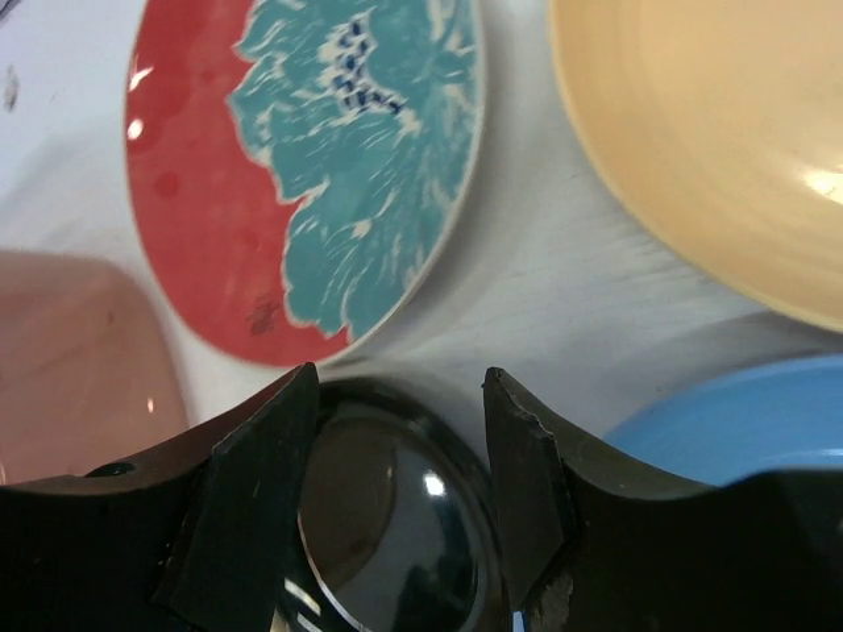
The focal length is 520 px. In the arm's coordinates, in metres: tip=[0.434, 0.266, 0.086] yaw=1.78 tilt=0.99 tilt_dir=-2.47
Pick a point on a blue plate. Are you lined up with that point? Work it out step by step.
Blue plate: at (747, 421)
Going straight down, the gripper lands at: (497, 361)
Gap right in the image ~ 0.085 m
Gap up in the image ~ -0.010 m
Image right, in the arm's axes = (cos(yaw), sin(yaw)) = (cos(1.78), sin(1.78)) = (-0.208, 0.978)
Image up, in the arm's axes = (-sin(yaw), cos(yaw)) = (-0.978, -0.208)
Move = gap right * image right + gap up * image up = 0.085 * (-0.208, 0.978) + (-0.010) * (-0.978, -0.208) = (-0.008, 0.085) m
Goal = tip + move = (0.434, 0.266) + (-0.008, 0.085) = (0.426, 0.351) m
Length of the move = sqrt((-0.008)**2 + 0.085**2) = 0.085 m
Lined up (within 0.02 m)? 0.085 >= 0.02, so no
